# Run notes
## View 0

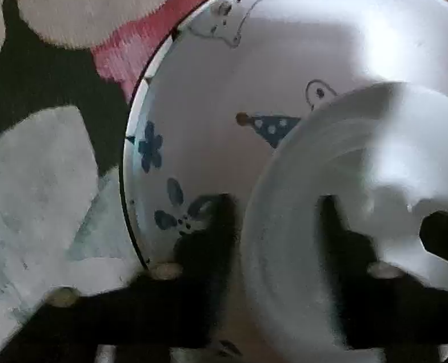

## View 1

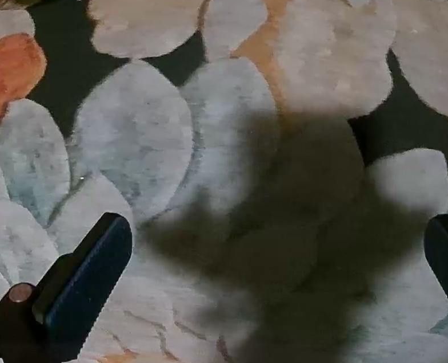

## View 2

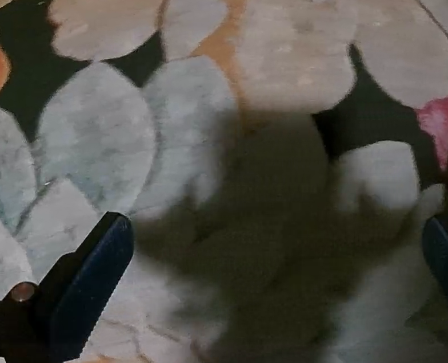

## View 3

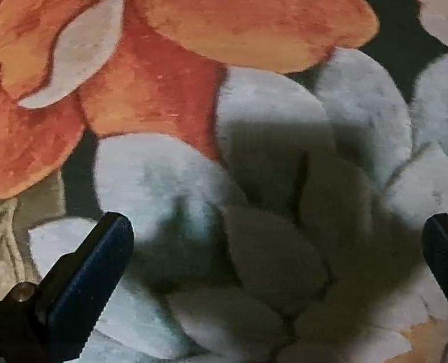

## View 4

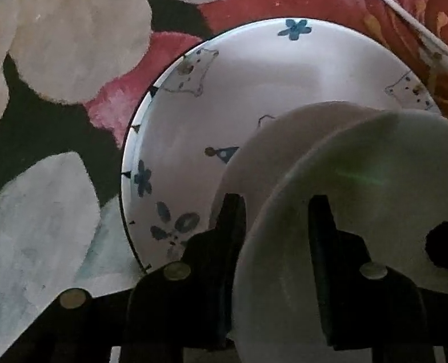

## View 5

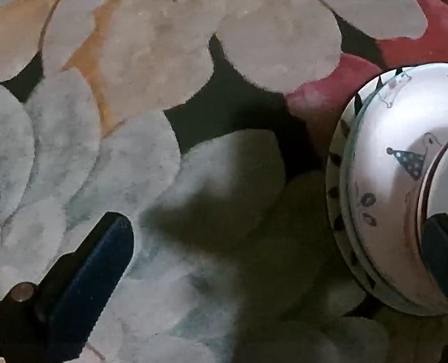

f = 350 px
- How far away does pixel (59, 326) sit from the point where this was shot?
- 7.7 centimetres
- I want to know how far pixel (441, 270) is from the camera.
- 9.1 centimetres
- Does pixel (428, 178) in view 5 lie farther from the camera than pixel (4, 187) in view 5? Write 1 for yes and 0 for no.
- 0
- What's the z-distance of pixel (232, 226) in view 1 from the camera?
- 21.4 centimetres
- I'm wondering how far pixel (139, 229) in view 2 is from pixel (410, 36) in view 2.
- 26.3 centimetres
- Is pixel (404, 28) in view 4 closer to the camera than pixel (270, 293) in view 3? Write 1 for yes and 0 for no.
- 0
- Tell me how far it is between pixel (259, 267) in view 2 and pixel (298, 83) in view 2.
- 12.7 centimetres
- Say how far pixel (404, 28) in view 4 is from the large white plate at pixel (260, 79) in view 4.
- 17.7 centimetres
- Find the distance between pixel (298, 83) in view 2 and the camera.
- 23.3 centimetres
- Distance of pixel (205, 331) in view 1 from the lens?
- 20.4 centimetres
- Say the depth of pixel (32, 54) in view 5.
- 24.5 centimetres
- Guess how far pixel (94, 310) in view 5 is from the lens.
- 9.5 centimetres
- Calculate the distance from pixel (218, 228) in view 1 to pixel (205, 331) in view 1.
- 6.6 centimetres
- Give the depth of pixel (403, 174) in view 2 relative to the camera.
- 23.1 centimetres
